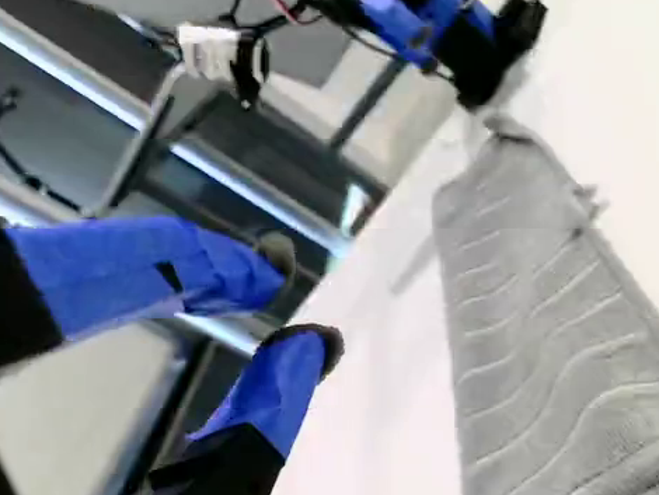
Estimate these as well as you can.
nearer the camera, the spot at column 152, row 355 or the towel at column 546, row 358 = towel at column 546, row 358
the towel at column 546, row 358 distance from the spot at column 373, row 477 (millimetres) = 110
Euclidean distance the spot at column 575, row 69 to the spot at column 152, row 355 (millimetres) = 679
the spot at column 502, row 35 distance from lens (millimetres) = 452
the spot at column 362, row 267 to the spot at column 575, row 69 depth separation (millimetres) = 121
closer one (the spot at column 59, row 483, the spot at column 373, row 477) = spot at column 373, row 477
